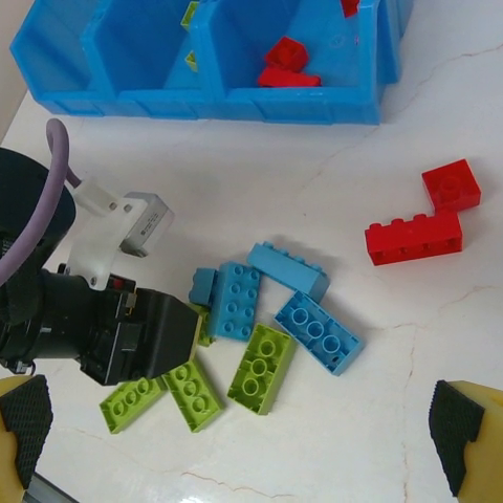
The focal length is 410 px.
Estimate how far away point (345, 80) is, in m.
0.399
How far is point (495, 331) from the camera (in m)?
0.276
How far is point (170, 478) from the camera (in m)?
0.343
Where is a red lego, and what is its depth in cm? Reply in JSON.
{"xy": [423, 236], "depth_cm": 28.9}
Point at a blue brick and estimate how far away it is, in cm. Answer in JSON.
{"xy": [303, 319], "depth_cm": 32.3}
